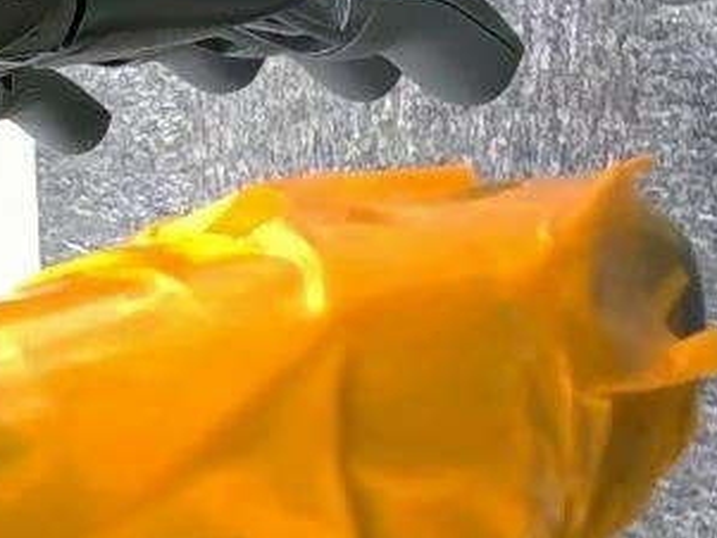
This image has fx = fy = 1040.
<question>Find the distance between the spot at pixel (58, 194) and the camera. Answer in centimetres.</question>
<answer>around 69.1 cm</answer>
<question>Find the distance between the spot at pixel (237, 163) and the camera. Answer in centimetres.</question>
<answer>around 55.8 cm</answer>
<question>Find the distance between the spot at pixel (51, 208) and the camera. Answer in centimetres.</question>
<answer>around 70.1 cm</answer>
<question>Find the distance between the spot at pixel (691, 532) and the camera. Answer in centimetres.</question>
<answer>around 40.7 cm</answer>
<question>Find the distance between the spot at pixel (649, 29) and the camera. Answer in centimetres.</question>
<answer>around 39.2 cm</answer>
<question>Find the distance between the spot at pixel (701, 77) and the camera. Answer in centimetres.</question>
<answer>around 38.1 cm</answer>
